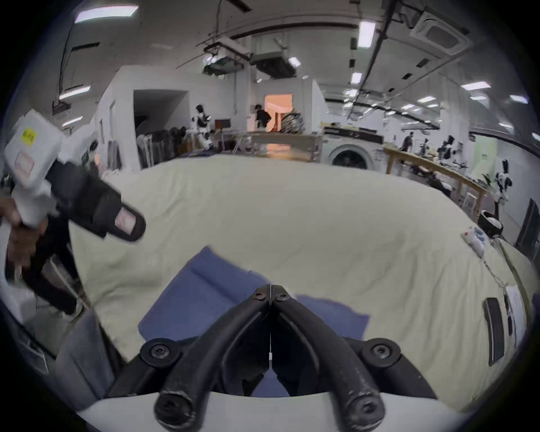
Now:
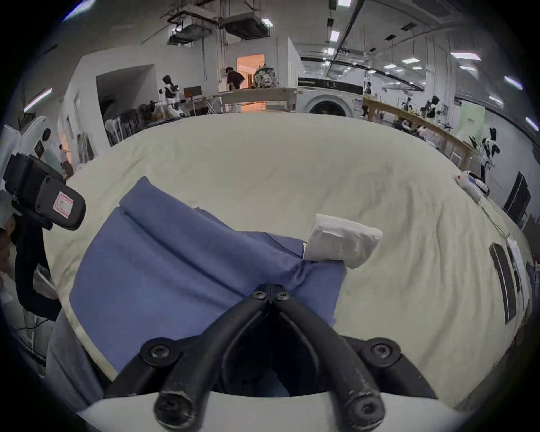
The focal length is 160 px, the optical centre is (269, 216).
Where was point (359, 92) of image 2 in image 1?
[380, 141]
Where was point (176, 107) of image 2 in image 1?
[206, 137]
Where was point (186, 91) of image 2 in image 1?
[217, 122]
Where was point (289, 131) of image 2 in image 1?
[317, 193]
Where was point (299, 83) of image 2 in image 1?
[325, 131]
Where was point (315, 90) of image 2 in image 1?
[339, 139]
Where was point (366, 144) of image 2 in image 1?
[383, 208]
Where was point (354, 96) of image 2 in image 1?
[375, 146]
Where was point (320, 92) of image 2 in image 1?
[344, 142]
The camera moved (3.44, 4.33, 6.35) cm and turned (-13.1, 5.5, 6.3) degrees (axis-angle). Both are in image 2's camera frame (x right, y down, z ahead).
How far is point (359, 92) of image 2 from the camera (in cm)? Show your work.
In image 1: (380, 141)
Lens distortion: too large to triangulate
Depth ~ 95.2 cm
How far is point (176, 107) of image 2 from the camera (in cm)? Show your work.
In image 1: (206, 137)
Lens distortion: too large to triangulate
Depth ~ 277.4 cm
